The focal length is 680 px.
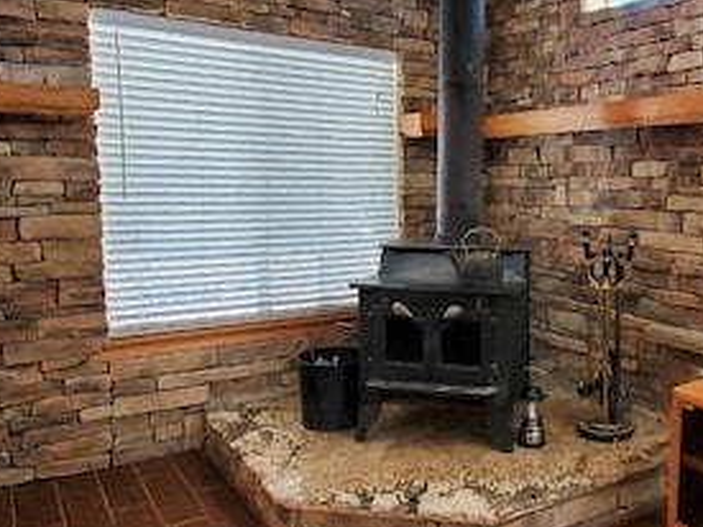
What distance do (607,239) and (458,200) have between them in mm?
757

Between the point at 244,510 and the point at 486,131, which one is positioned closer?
the point at 244,510

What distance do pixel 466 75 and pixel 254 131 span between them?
1127 mm

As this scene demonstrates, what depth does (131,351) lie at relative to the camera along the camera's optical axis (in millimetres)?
3374

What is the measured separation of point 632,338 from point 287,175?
75.9 inches

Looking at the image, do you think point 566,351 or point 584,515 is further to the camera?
point 566,351

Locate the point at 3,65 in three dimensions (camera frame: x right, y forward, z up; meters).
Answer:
(-1.35, 3.08, 0.80)

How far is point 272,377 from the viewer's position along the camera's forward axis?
367 centimetres

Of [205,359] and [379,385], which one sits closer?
[379,385]

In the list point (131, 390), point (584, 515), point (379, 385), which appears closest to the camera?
point (584, 515)

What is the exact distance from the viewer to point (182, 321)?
11.5 ft

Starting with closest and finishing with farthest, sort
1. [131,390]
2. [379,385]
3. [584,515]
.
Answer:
1. [584,515]
2. [379,385]
3. [131,390]

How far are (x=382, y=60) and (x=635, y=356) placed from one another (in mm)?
2077

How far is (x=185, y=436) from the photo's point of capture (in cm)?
352

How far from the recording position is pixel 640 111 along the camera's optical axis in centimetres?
269

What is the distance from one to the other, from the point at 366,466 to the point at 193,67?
78.6 inches

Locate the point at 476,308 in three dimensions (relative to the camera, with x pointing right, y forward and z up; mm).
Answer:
(511, 2685, -179)

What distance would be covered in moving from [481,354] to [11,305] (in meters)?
1.96

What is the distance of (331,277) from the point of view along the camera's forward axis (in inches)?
150

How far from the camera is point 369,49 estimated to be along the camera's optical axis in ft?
12.2

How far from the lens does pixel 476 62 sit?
303cm

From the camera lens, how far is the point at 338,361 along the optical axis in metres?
3.15

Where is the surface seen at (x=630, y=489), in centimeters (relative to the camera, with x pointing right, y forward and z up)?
(110, 253, -89)
